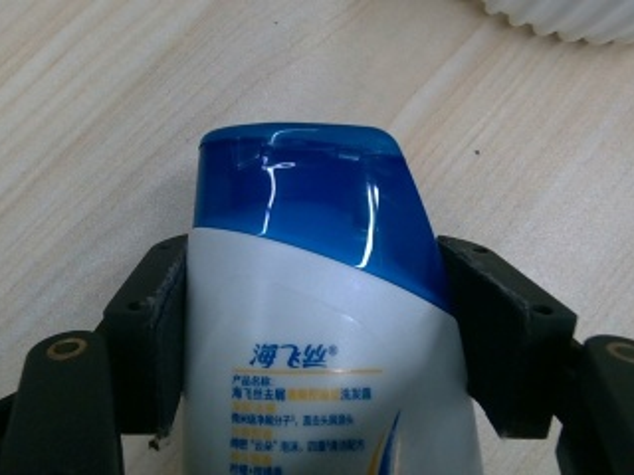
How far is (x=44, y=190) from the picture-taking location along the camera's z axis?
0.11m

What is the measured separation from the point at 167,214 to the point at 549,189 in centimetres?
10.2

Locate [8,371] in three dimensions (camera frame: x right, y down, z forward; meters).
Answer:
(-0.077, 0.034, 0.101)

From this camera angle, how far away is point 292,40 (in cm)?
12.0

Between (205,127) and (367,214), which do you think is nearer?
(367,214)

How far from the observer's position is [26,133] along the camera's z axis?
4.30 inches

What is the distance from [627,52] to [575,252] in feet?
0.20

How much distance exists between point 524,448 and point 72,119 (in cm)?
13.9

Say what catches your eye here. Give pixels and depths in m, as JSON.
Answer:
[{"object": "white bottle", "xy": [316, 347], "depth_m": 0.069}]

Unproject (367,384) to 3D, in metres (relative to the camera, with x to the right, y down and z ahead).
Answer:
(0.008, 0.024, 0.070)

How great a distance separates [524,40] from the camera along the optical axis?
126 mm

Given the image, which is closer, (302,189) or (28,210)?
(302,189)

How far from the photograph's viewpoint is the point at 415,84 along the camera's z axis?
121 millimetres

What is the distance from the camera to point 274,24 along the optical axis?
12.0 centimetres

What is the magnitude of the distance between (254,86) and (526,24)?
0.08 m

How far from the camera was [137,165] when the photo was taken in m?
0.11

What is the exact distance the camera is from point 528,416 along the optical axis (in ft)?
0.25
